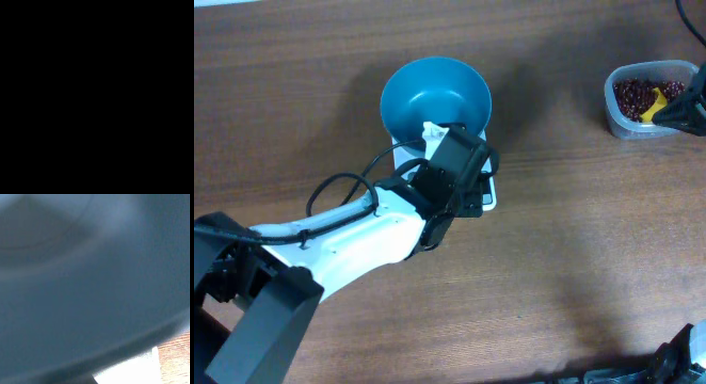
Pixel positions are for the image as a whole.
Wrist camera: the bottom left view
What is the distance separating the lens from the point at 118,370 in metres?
0.11

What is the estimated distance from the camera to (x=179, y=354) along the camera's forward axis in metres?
0.14

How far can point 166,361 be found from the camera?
140 millimetres

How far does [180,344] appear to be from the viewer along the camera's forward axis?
146 millimetres
